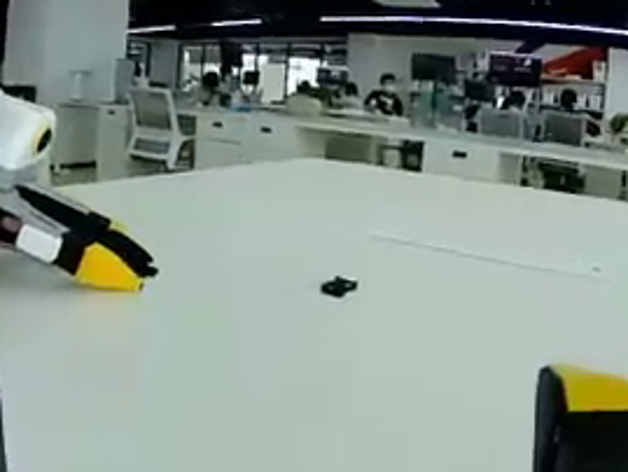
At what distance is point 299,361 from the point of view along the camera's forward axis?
0.298 m

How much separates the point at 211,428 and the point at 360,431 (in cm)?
7.2

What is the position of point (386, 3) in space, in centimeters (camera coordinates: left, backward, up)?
(-76.6, -452.2, 230.3)

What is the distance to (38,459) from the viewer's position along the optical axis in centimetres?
17.4

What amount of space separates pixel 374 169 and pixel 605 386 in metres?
1.123

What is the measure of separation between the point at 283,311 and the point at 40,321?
0.174 m

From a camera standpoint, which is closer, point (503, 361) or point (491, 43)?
point (503, 361)

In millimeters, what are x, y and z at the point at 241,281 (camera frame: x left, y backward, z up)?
(61, -417, -39)

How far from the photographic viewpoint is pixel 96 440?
0.646 feet

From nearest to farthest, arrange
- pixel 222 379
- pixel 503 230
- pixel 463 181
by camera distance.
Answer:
1. pixel 222 379
2. pixel 503 230
3. pixel 463 181

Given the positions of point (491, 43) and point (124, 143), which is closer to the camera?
point (124, 143)

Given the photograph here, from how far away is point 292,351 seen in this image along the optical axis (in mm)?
308

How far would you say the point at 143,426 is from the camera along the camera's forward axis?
0.702ft

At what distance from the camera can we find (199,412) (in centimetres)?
23.3

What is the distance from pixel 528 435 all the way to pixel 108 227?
13.94 inches

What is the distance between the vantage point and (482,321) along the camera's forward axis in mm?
371

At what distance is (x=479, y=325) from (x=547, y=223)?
45.4cm

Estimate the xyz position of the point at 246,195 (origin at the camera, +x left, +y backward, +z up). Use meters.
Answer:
(0.107, -0.773, 0.064)

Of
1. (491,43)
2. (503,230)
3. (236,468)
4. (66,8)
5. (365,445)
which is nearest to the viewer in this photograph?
(236,468)

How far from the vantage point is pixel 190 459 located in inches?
7.80

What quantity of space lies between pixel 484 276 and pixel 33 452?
0.415 m

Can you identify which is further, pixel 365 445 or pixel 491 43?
pixel 491 43

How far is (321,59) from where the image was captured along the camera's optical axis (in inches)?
187.76
